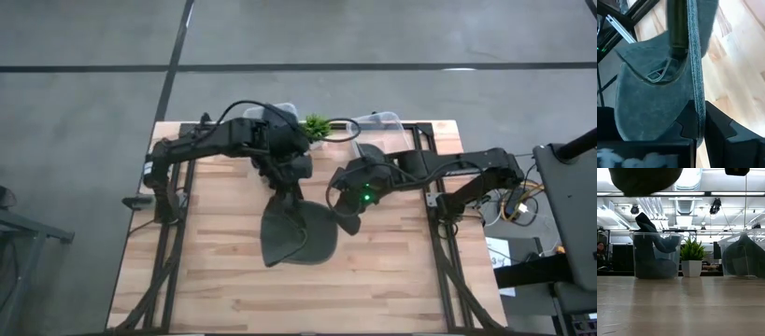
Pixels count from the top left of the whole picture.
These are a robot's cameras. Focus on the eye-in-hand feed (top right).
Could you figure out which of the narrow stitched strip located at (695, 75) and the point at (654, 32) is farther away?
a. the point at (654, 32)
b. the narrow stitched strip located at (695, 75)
a

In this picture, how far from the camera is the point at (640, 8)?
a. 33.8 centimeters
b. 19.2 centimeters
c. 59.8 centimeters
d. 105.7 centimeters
c

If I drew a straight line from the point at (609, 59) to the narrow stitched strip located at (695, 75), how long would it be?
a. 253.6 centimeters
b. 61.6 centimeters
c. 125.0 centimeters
a

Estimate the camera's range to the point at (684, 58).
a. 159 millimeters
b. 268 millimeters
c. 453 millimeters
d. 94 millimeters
a

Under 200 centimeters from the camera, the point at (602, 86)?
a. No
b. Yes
a

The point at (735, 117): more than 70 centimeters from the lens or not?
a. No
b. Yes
a

